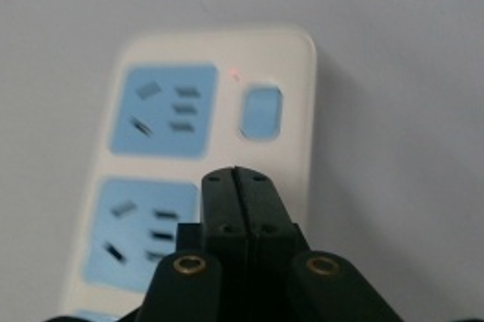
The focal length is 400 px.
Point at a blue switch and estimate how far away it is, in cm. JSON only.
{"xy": [263, 112], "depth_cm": 12.4}
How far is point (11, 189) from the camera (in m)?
0.179
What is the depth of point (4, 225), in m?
0.174
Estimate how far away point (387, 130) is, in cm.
14.0
